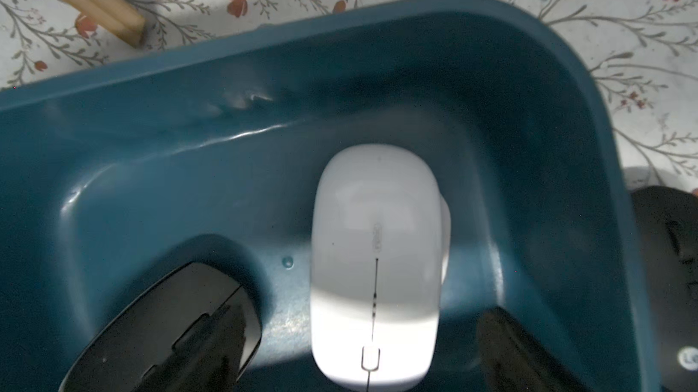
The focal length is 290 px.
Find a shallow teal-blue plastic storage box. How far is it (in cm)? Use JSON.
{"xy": [138, 167], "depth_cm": 14.7}
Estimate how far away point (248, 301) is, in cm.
13.5
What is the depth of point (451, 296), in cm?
15.2
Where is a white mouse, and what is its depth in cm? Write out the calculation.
Pixel: (381, 234)
Edge pixels: (311, 262), (444, 275)
Apparent size = √((444 − 311)² + (275 − 262)²) = 134 px
True size ≈ 5.7 cm
Distance = focal length × true size / apparent size = 290 × 5.7 / 134 = 12.3 cm
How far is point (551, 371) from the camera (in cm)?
6.5
